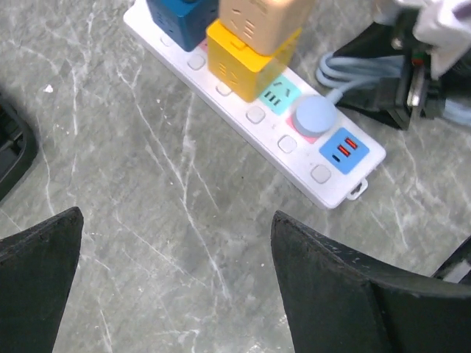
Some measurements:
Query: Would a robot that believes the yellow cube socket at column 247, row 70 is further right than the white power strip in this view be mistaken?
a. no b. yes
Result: b
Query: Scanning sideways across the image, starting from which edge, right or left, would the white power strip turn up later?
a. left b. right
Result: a
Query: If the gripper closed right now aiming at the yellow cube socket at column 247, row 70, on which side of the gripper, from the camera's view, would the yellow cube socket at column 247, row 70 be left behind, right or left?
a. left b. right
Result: b
